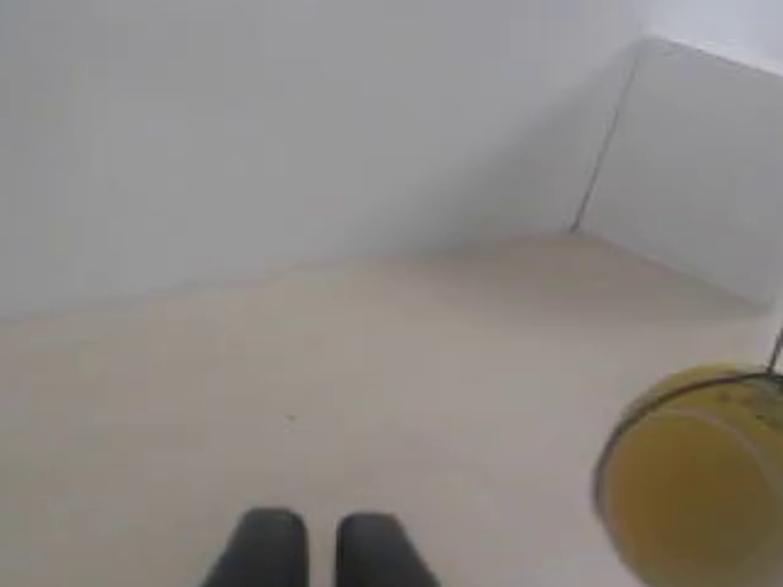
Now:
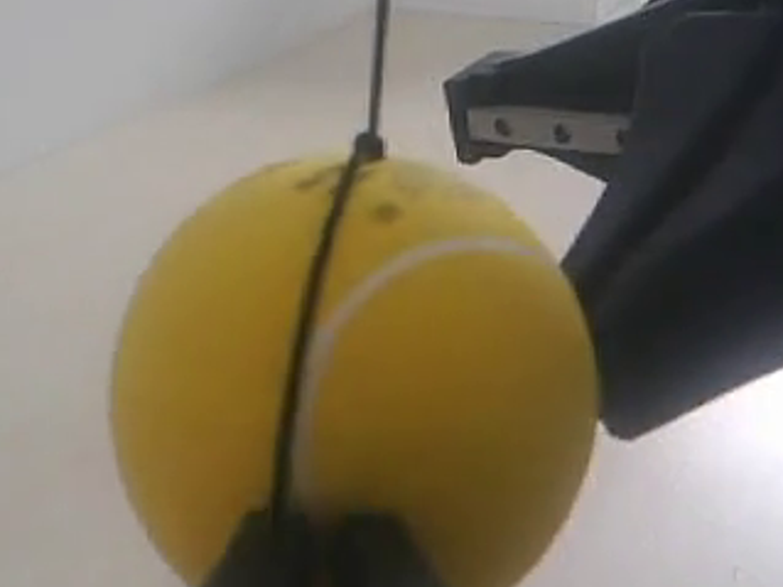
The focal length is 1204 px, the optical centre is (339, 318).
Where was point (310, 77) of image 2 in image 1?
[494, 281]
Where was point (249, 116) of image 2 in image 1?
[429, 301]
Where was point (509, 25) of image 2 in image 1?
[689, 287]
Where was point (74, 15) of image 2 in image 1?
[313, 176]
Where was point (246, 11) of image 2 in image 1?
[457, 206]
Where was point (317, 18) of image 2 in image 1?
[517, 227]
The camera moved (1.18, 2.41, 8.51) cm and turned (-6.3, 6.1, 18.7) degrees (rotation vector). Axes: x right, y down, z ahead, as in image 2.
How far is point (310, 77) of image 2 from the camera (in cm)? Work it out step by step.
In image 1: (494, 281)
Lens distortion: small
Without the rotation = (494, 281) rotated by (6.3, -6.1, -18.7) degrees = (327, 123)
Shift in y = 123 − 77 = 46 px
Pixels from centre = 123 − 318 = -195 px
Depth = (focal length × move down − pixels from centre × move ahead) ÷ shift = (1204 × 2.41 − (-195) × 8.51) ÷ 46 = (2901.64 − (-1659.45)) ÷ 46 = 4561.09 ÷ 46 = 99.2 cm
